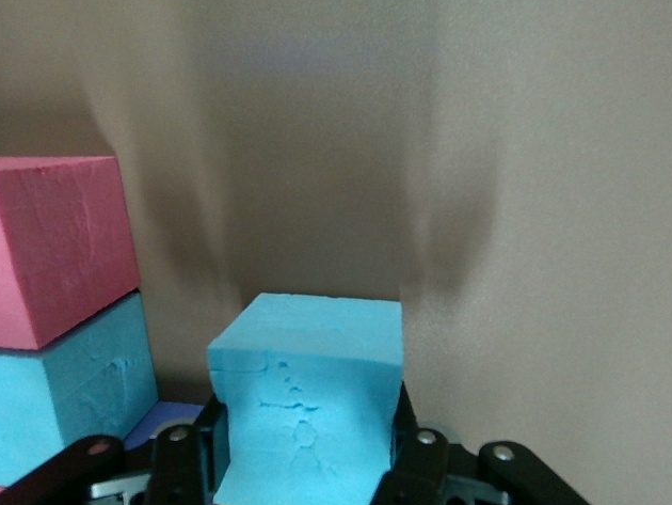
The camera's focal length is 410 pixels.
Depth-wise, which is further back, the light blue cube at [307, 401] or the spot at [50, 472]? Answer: In this photo, of the light blue cube at [307, 401] and the spot at [50, 472], the more distant one is the light blue cube at [307, 401].
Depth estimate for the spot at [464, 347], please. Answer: The depth of the spot at [464, 347] is 181 mm.
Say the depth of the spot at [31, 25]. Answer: The distance between the lens and the spot at [31, 25] is 164 mm.
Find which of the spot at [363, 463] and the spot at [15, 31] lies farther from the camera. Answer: Looking at the spot at [363, 463] and the spot at [15, 31], the one further back is the spot at [15, 31].
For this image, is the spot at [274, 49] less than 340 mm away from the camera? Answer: Yes
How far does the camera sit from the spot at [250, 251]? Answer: The depth of the spot at [250, 251] is 180 mm.
